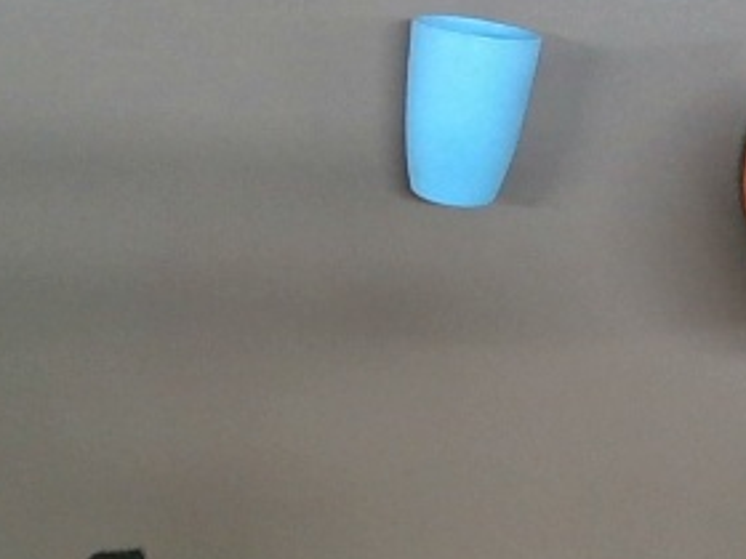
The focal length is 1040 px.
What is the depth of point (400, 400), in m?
0.695
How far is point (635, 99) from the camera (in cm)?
65.5
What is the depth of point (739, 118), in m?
0.655
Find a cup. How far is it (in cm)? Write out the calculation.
Location: (472, 65)
Opposite edges: (407, 107), (524, 117)
Size in the image = √((524 − 407)² + (117 − 107)²) = 117 px
Real size ≈ 6.9 cm
Depth = focal length × real size ÷ size in the image = 1040 × 6.9 ÷ 117 = 61.3 cm
